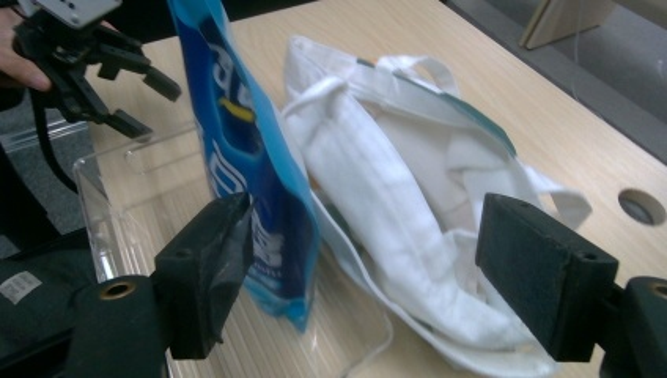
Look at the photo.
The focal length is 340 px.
the tray located at (101, 205) distance to camera	33.3 centimeters
point (57, 289) depth (from camera)	38.4 centimeters
point (639, 229) depth estimate	36.6 centimeters
nearest pick (the white bag located at (394, 181), point (480, 60))	The white bag located at (394, 181)
farther item, point (364, 90) vs point (543, 358)	Point (364, 90)
point (357, 318) distance to camera	30.1 centimeters
